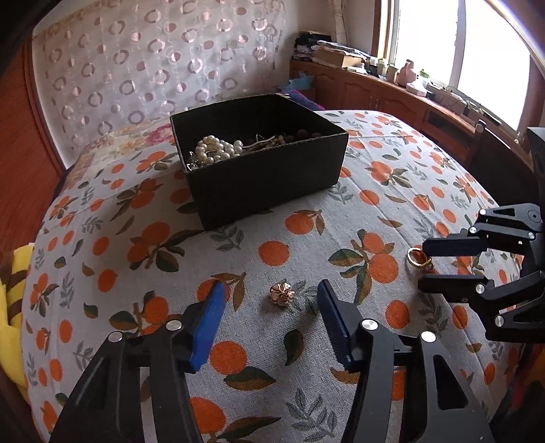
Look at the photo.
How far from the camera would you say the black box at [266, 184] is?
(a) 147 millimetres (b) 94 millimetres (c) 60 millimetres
a
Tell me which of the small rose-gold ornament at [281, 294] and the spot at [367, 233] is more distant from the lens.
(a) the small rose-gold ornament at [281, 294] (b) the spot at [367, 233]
b
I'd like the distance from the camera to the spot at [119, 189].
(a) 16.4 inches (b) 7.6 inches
b
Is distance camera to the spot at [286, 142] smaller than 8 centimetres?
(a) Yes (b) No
b
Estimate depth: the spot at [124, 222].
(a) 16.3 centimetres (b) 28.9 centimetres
a
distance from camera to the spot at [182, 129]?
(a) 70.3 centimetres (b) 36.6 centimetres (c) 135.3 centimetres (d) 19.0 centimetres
d
